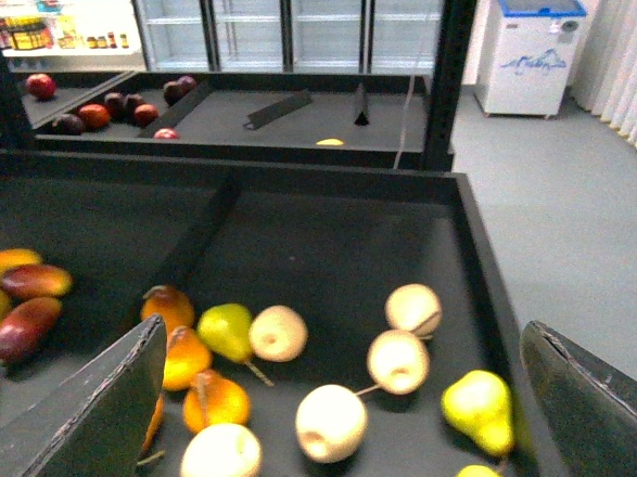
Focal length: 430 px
Question: Is the surface at [622, 459] nearer the camera than the surface at [484, 384], or is it the reverse?
Answer: the surface at [622, 459]

Question: For this image, determine the depth of the surface at [87, 405]. Answer in centimeters. Roughly is fine.
Answer: 7 centimetres

Question: What distance separates the surface at [50, 276] from the camera? Answer in centimeters. Roughly is fine.
Answer: 74 centimetres

Question: between the surface at [58, 446] and the surface at [441, 415] which is further from camera
Answer: the surface at [441, 415]

Question: From where this photo was taken, how far away is the surface at [589, 368]? Answer in centimeters. Roughly is fine.
Answer: 8 centimetres

Question: Checking: how far is the surface at [589, 368] from the surface at [58, 446]? Answer in centimeters. Roughly is fine.
Answer: 9 centimetres

